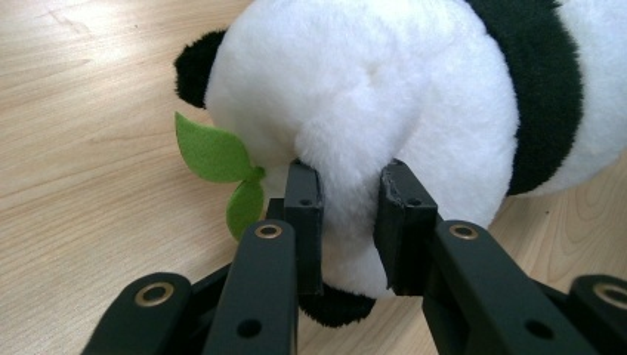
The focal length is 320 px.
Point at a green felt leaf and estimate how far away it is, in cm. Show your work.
Position in the image: (244, 207)
Edges: (232, 232), (258, 180)
Apparent span = √((258 − 232)² + (232 − 180)²) = 58 px
Actual span ≈ 2.4 cm
Depth = focal length × actual span / apparent span = 320 × 2.4 / 58 = 13.2 cm
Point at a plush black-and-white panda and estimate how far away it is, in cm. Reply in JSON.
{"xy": [470, 88], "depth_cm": 11.2}
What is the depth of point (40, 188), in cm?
14.7
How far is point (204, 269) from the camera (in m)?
0.15
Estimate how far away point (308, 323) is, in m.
0.15
